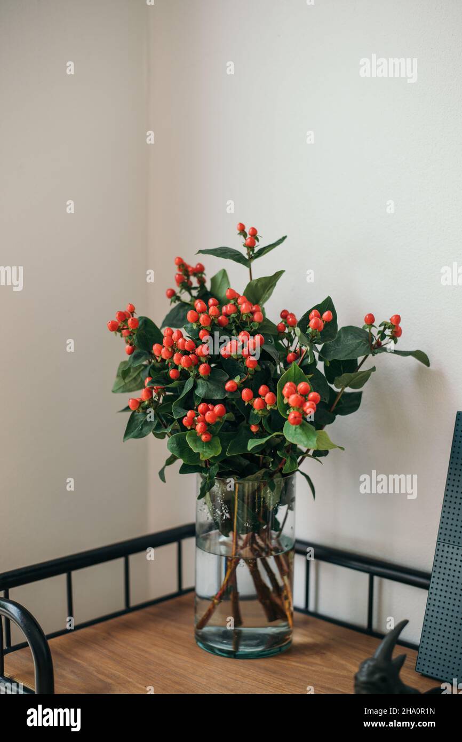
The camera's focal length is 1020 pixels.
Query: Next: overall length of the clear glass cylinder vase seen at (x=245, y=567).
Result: Roughly 0.24 m
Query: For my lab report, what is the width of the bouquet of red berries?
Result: Roughly 0.41 m
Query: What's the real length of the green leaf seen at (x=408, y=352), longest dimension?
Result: Roughly 0.07 m
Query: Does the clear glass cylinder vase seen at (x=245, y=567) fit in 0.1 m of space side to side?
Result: No
